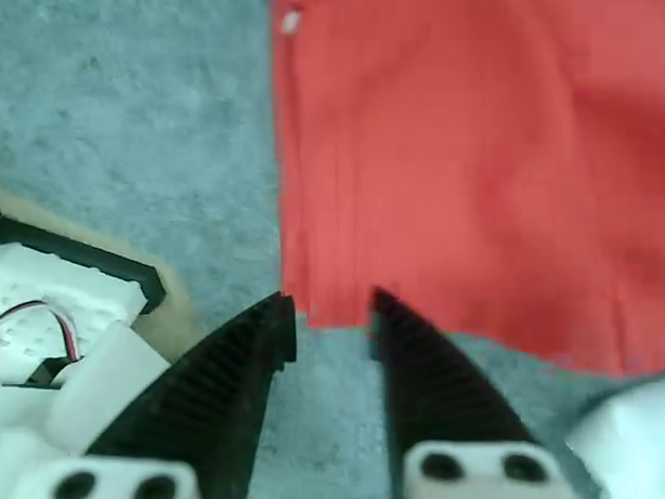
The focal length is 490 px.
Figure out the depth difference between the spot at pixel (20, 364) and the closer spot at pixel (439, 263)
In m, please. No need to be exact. Just about 0.03 m.
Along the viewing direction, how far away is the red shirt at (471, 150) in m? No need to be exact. Estimated at 0.14 m.
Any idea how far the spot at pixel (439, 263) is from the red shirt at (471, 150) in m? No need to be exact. Around 0.04 m.
